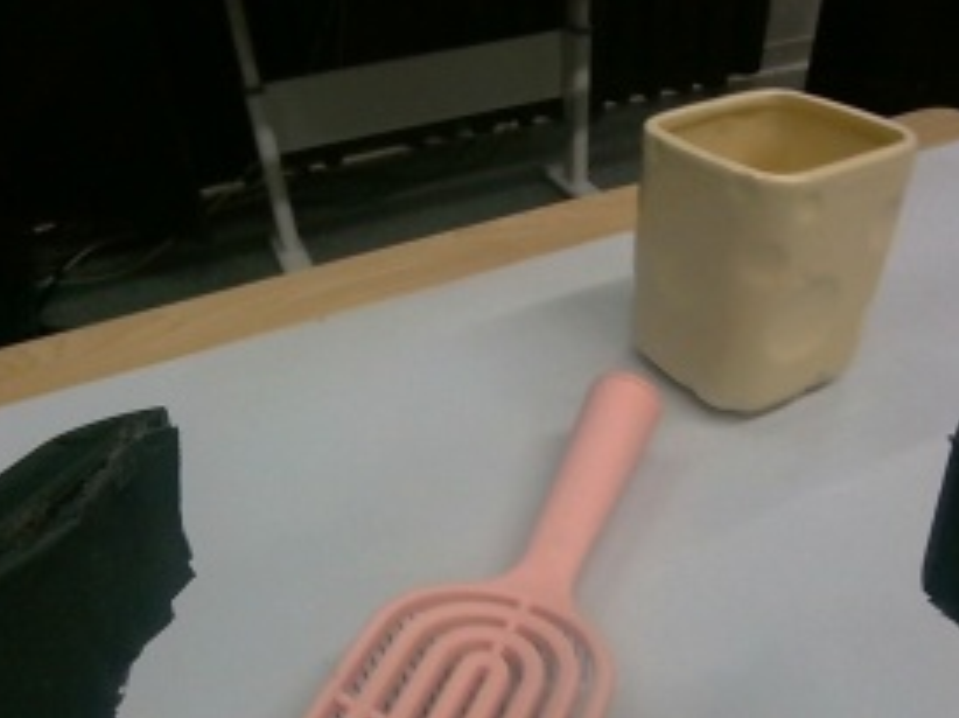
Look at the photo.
### The square cream ceramic cup at pixel x=743, y=306: how long?
13.9 cm.

